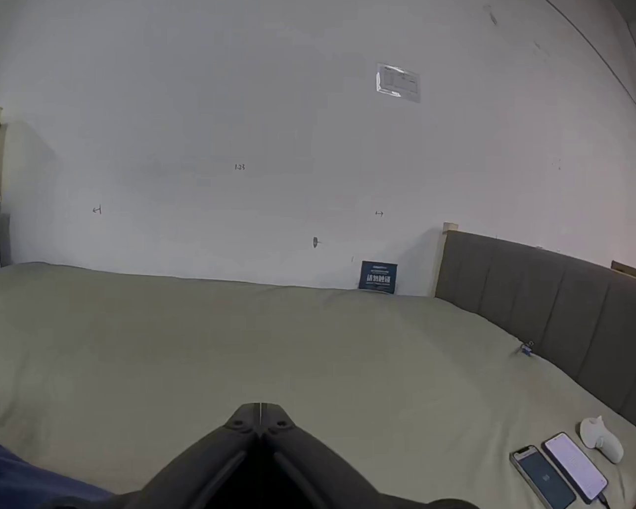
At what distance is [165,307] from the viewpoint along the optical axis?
690 millimetres

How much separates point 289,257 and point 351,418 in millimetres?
846

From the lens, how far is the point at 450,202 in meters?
1.292

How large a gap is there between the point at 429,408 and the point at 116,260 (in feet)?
4.132

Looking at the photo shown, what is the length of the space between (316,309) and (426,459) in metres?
0.591

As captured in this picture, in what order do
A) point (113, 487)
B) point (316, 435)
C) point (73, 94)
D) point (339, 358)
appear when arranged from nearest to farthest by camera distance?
point (113, 487), point (316, 435), point (339, 358), point (73, 94)

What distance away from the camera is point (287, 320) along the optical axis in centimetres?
74.9

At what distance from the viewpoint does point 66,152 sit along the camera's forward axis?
88.5 centimetres

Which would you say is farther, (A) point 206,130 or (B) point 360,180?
(B) point 360,180

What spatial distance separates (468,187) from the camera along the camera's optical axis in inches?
51.23

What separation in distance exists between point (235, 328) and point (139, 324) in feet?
0.784

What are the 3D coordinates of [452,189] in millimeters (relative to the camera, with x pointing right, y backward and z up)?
(669, -1284, 325)

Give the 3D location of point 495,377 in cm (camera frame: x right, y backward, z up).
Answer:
(41.5, -52.2, -25.8)

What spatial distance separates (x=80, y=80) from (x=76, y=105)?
0.451 ft

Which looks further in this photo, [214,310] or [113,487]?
[214,310]

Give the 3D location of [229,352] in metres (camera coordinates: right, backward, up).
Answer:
(-0.176, -0.522, -0.198)

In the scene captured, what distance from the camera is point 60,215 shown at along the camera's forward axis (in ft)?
3.021

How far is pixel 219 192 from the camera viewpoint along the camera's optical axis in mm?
1077

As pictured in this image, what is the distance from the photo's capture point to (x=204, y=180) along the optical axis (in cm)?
105.7

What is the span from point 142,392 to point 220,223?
2.760ft

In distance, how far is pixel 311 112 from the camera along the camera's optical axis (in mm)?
1105

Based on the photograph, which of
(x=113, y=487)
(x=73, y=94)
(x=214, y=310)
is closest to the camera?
(x=113, y=487)
